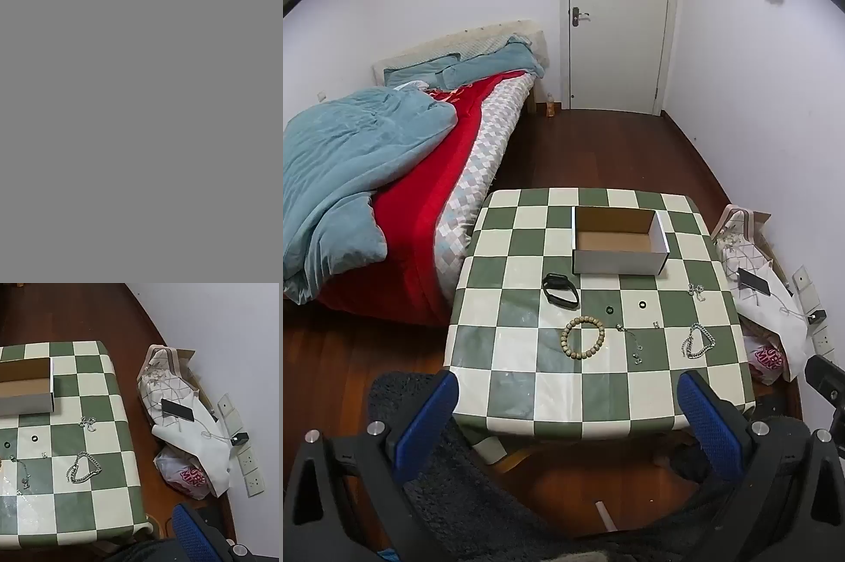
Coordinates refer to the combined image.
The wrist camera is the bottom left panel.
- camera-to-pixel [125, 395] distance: 1162 millimeters
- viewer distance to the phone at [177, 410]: 914 millimeters
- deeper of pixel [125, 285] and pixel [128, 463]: pixel [125, 285]
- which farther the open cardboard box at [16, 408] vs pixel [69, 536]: the open cardboard box at [16, 408]
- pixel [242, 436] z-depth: 792 millimeters
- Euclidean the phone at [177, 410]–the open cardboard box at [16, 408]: 649 millimeters
